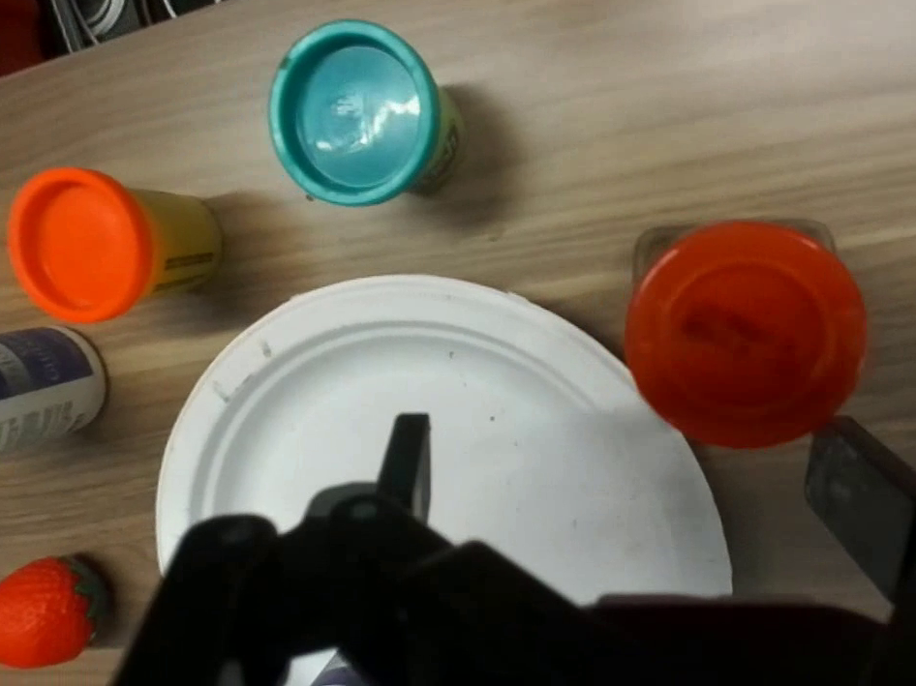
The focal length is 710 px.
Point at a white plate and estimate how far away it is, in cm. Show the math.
Location: (568, 479)
Opposite edges: (181, 412), (693, 455)
Apparent size = sqrt((693 - 181)^2 + (455 - 412)^2) = 514 px
Real size: about 18.6 cm
Depth = focal length * real size / apparent size = 710 * 18.6 / 514 = 25.7 cm
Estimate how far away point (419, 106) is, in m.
0.198
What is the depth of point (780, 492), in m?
0.241
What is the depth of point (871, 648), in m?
0.078
